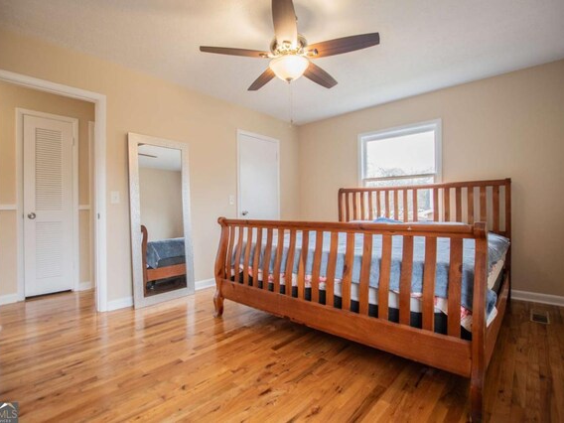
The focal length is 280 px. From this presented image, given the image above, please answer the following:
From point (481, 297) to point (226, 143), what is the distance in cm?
331

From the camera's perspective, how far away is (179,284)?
3.29m

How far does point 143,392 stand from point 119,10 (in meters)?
2.57

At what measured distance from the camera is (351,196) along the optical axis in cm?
429

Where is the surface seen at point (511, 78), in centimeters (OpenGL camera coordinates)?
(248, 143, -314)

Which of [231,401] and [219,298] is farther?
[219,298]

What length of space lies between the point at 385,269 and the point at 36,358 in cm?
236

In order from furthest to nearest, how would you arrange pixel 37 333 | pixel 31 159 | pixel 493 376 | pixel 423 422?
1. pixel 31 159
2. pixel 37 333
3. pixel 493 376
4. pixel 423 422

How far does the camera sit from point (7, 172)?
3.03m

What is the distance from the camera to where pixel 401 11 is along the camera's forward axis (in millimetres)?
2142

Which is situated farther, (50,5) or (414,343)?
(50,5)

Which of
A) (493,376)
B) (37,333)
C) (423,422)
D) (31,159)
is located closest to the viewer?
(423,422)

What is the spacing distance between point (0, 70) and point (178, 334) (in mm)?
2543

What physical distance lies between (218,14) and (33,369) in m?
2.73

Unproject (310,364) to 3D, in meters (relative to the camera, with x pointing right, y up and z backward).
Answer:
(0.18, -0.99, -1.85)

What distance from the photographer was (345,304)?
1.84 metres

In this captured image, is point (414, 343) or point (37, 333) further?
point (37, 333)

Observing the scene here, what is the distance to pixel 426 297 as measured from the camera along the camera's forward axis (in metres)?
1.54

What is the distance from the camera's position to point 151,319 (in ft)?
8.50

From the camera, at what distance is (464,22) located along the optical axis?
2.28 metres

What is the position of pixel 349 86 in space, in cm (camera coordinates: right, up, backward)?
(80, 150, -344)

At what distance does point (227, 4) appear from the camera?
2.01m

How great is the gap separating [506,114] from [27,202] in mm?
5422
